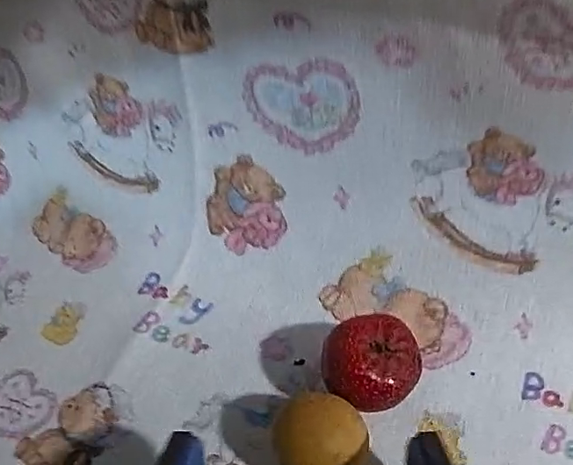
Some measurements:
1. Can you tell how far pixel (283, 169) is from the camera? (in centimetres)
17.3
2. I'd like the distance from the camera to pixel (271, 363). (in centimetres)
15.8
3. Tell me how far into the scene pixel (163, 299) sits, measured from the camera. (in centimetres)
18.0
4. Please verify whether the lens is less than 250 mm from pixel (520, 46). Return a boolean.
true
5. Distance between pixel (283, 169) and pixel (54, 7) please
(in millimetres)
100
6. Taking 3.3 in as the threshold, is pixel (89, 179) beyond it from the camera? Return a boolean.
true
